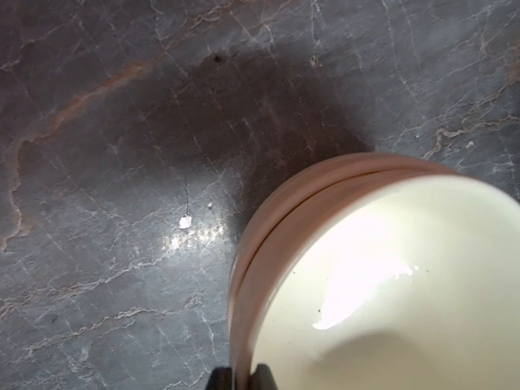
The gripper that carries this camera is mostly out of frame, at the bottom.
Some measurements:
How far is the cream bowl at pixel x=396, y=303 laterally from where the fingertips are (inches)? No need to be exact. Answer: Should be 3in right.
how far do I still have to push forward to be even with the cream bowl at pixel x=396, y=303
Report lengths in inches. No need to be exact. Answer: About 2in, forward only.
